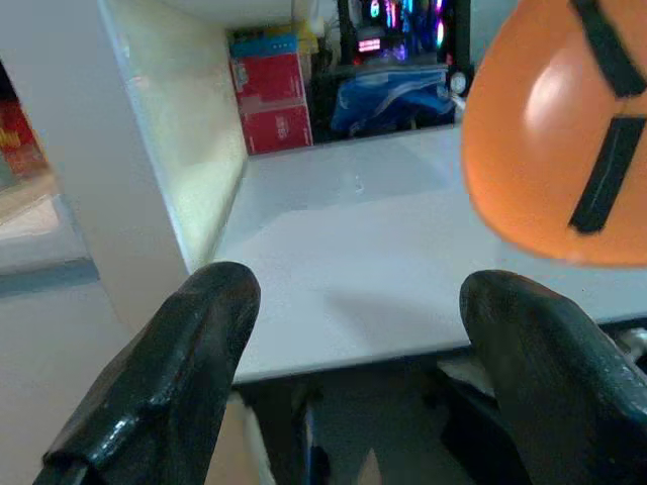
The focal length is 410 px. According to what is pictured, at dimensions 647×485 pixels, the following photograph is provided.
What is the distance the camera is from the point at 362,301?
33.8 cm

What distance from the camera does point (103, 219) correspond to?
1.227 feet

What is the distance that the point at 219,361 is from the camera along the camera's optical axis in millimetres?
78

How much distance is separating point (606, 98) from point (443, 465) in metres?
0.80

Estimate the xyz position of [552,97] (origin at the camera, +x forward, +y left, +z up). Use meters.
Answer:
(0.274, -0.153, 0.099)

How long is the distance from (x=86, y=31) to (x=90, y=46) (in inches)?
0.41

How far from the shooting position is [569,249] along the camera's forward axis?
219mm

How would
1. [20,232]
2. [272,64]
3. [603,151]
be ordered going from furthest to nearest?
[272,64], [20,232], [603,151]

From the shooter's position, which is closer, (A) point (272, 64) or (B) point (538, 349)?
(B) point (538, 349)

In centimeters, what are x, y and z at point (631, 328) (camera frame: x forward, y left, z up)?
(27.4, -20.6, -5.7)

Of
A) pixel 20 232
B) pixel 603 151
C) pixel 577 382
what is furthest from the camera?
pixel 20 232

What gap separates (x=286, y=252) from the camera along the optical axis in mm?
440

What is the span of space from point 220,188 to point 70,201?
0.24 m

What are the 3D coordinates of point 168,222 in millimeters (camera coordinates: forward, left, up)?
(383, 147, 20)

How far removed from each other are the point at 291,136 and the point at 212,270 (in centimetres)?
82.9

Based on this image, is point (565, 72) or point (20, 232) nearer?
point (565, 72)

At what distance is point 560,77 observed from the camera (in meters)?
0.27

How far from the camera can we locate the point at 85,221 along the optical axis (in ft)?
1.23

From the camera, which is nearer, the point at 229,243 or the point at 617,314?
the point at 617,314

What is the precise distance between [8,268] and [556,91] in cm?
49.7

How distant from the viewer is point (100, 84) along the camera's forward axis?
32.4 centimetres

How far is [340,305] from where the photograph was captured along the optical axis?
1.103 ft

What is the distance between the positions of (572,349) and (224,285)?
0.06 m
